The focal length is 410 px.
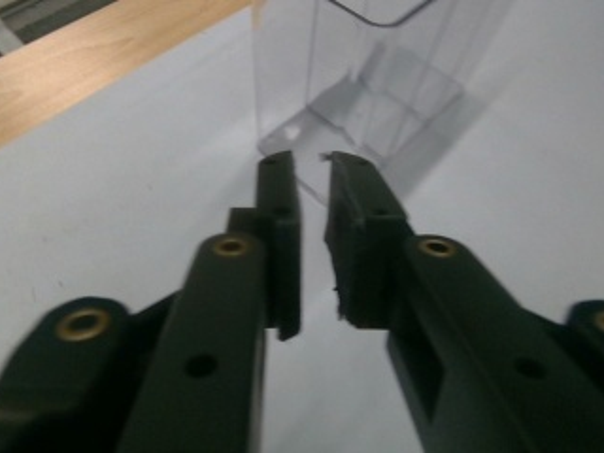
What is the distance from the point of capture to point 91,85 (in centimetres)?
26.4

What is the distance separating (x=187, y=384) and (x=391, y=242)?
51 millimetres

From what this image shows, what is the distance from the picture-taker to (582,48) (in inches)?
11.25

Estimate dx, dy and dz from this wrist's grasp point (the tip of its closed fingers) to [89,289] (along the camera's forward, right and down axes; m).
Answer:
(0.070, -0.095, 0.033)

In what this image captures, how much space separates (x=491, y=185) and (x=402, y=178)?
0.047 metres

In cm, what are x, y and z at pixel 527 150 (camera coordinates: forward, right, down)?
(23.6, 12.7, -4.3)

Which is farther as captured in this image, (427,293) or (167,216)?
(167,216)

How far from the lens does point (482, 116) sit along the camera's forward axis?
247mm

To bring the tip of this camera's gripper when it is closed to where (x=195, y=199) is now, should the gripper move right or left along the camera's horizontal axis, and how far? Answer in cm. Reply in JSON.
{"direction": "left", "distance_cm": 5.4}

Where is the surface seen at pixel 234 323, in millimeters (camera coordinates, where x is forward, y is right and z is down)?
(62, -10, 15)

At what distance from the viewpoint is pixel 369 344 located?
0.176m

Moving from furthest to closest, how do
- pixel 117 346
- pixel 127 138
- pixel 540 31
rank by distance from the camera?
pixel 540 31 → pixel 127 138 → pixel 117 346

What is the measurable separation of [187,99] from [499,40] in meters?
0.213

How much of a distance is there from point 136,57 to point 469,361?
0.975ft

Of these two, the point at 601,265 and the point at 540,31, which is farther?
the point at 540,31

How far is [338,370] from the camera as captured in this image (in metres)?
0.169

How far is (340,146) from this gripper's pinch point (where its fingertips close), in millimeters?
123

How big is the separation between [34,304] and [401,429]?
16.2 cm

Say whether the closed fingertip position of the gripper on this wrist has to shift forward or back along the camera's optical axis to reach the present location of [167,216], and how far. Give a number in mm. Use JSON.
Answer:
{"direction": "forward", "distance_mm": 92}

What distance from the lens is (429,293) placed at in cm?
7.0

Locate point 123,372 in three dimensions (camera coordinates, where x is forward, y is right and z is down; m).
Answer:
(0.061, -0.027, 0.022)

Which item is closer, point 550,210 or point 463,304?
point 463,304

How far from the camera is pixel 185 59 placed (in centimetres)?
25.8

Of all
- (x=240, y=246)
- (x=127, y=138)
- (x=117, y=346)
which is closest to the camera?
(x=117, y=346)

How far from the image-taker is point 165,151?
0.220 meters

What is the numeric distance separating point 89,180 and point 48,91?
0.100 meters

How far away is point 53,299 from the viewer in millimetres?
175
